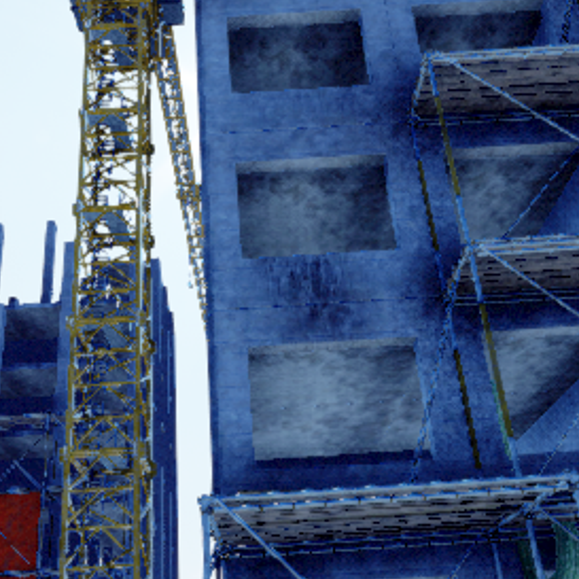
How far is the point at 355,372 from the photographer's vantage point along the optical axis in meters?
14.0

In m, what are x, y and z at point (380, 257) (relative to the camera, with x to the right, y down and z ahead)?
(1.62, -0.47, 12.61)

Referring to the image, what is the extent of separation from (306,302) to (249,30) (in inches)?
305

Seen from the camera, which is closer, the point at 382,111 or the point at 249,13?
the point at 382,111

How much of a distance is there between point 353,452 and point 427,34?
10650mm

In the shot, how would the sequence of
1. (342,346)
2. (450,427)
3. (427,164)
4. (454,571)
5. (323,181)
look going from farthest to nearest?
(323,181)
(427,164)
(342,346)
(450,427)
(454,571)

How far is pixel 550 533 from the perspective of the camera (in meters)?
10.0

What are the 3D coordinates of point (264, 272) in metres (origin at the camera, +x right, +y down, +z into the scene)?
(-0.48, -0.22, 12.39)

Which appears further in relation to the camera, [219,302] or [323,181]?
[323,181]

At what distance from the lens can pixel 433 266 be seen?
1253cm

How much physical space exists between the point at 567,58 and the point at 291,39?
255 inches

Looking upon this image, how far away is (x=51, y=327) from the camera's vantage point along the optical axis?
4179cm

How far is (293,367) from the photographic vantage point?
1357 cm

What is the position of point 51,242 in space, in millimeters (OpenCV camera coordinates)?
(-17975, -3181, 51431)

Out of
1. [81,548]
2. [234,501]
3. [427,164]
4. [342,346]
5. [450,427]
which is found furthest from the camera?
[81,548]

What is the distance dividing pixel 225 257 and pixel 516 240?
494 cm

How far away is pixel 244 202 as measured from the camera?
50.7 ft

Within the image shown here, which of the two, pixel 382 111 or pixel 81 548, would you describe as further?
pixel 81 548

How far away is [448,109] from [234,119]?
13.7 feet

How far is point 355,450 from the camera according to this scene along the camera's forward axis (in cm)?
1855

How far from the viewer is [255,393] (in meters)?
14.5

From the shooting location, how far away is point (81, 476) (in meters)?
21.4

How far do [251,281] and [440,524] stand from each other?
5.36 meters
